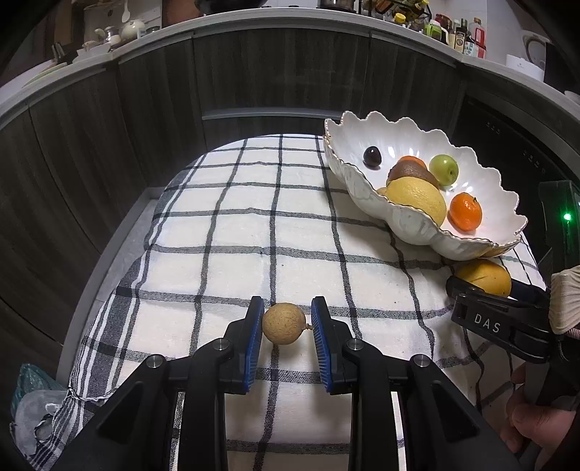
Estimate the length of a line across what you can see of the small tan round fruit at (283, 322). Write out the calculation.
Actual size: about 2.3 cm
Opposite edges: (270, 305), (296, 340)
Size in the image = sqrt((296 - 270)^2 + (340 - 305)^2) = 44 px
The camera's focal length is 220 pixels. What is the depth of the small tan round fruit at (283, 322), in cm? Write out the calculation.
Depth = focal length * actual size / size in the image = 220 * 2.3 / 44 = 11.5 cm
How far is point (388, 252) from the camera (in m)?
0.20
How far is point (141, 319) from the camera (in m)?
0.14
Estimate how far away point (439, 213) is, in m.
0.16
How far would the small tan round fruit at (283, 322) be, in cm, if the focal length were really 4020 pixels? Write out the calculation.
Depth = focal length * actual size / size in the image = 4020 * 2.3 / 44 = 210.1 cm
